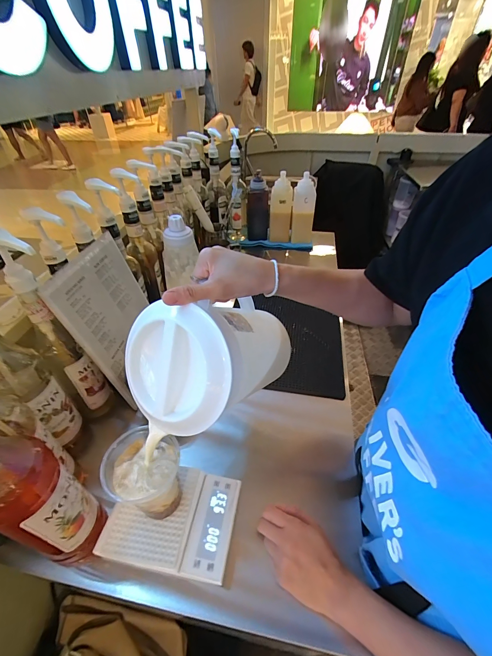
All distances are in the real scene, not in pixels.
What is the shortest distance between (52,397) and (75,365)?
0.199 ft

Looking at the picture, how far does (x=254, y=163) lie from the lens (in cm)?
188.5

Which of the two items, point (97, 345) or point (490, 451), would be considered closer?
point (490, 451)

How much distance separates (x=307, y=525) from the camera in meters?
0.407

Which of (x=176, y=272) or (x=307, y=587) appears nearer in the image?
(x=307, y=587)

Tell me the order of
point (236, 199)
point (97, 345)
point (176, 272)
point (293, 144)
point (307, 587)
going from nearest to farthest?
point (307, 587) < point (97, 345) < point (176, 272) < point (236, 199) < point (293, 144)

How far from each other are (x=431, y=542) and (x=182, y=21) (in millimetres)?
1470

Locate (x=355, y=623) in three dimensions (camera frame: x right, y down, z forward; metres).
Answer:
(0.123, 0.331, 0.331)

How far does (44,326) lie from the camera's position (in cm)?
44.7

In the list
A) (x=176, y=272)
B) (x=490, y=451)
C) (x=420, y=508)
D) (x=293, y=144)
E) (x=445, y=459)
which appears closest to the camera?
(x=490, y=451)

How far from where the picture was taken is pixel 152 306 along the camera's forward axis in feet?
1.177

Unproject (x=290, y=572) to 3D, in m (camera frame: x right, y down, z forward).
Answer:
(0.056, 0.307, 0.370)

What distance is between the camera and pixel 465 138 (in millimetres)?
1911

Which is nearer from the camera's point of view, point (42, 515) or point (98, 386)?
point (42, 515)

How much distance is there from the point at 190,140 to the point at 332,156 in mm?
1441

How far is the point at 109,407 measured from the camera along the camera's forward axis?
1.979 ft

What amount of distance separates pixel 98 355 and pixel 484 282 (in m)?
0.531

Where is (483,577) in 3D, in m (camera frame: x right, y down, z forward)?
(0.148, 0.155, 0.183)

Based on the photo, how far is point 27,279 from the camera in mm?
396

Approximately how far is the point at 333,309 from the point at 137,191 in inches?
20.80

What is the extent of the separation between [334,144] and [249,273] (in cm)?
210.4

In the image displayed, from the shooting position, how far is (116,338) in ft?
1.821

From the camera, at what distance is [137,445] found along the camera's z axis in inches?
15.65
